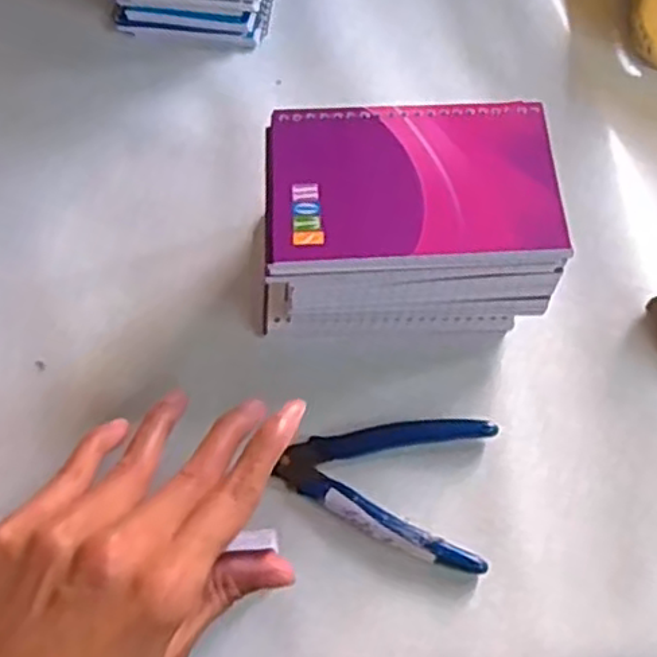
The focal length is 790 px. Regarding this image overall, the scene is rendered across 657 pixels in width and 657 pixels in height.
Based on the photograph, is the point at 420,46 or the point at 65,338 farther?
the point at 420,46

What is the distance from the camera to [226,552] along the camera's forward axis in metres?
0.310

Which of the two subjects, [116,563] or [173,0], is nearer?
[116,563]

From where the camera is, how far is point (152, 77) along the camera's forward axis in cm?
49.5

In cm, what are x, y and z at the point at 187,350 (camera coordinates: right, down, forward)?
(-7.3, 0.9, 42.4)

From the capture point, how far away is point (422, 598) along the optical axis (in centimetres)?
38.0

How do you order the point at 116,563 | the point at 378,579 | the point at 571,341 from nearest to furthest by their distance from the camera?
the point at 116,563 < the point at 378,579 < the point at 571,341

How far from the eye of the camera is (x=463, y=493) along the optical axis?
39.7 cm

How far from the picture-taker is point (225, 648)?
37.2 centimetres

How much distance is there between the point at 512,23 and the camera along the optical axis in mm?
501

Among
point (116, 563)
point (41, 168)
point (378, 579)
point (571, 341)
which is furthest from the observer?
point (41, 168)

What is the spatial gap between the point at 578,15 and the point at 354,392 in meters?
0.298

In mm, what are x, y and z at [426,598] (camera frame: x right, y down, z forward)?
(46, 120, 380)

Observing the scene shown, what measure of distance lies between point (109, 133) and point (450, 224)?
245 mm

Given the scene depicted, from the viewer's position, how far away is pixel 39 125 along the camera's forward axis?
0.487 m

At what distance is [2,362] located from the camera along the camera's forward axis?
1.392ft

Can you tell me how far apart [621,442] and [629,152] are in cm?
18.3

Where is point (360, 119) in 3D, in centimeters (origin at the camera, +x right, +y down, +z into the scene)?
(1.5, -9.9, 36.0)

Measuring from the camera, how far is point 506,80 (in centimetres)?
48.6

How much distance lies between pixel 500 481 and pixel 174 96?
30.1 centimetres

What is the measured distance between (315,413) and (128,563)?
14.2 cm

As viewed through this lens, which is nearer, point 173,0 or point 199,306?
point 199,306

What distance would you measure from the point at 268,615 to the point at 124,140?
27.8cm
